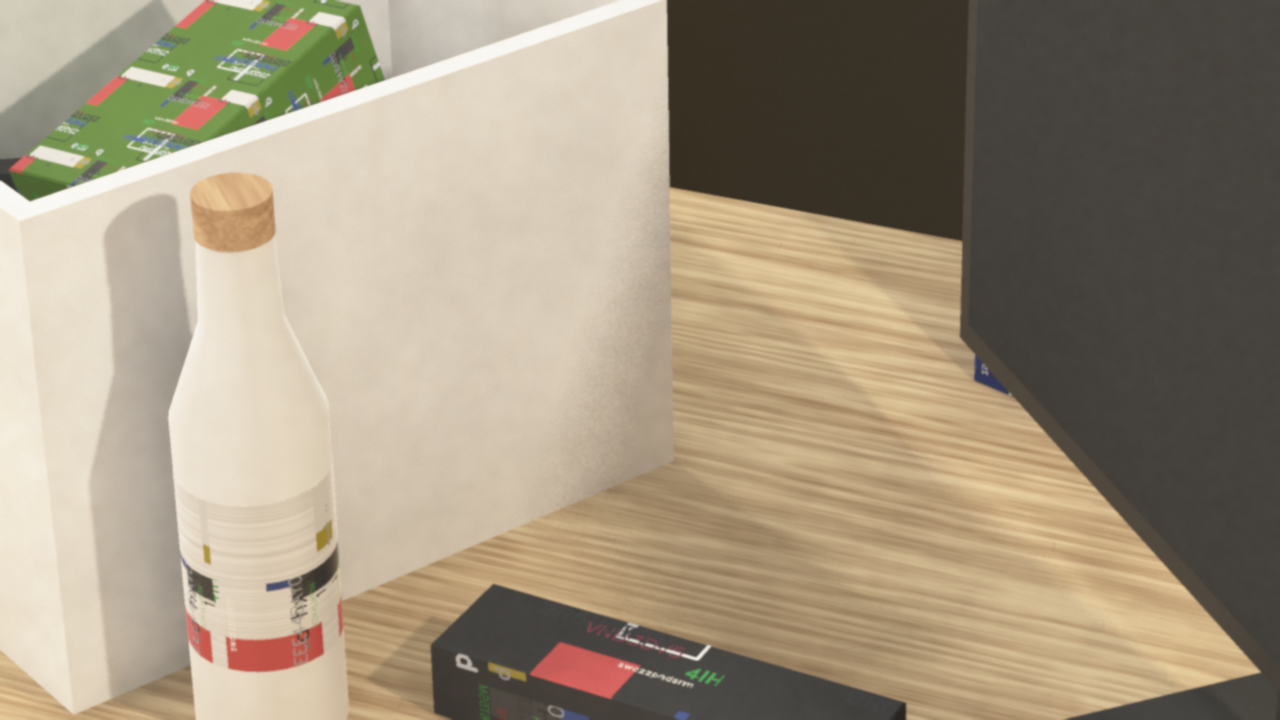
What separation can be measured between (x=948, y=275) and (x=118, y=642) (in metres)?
0.483

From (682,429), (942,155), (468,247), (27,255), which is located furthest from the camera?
(942,155)

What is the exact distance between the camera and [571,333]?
5.306 ft

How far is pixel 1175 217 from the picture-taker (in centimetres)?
140.1

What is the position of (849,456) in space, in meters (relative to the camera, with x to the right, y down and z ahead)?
(0.091, 0.042, 1.687)

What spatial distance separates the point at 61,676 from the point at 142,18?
0.979 ft

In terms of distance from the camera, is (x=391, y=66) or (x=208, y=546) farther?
(x=391, y=66)

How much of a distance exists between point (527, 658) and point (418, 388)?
137 mm

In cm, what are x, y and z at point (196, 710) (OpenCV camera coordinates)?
(-17.3, 13.7, 151.6)

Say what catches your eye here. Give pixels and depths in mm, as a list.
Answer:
- bottle (254, 481): 1440 mm

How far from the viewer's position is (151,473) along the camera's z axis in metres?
1.506

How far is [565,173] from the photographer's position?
157.9cm

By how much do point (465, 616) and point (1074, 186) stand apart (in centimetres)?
29.0

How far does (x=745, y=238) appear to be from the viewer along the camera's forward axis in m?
1.861

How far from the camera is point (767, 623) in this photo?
1.576 metres

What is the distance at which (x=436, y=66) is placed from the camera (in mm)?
1525

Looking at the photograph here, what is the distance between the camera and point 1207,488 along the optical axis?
4.657 ft
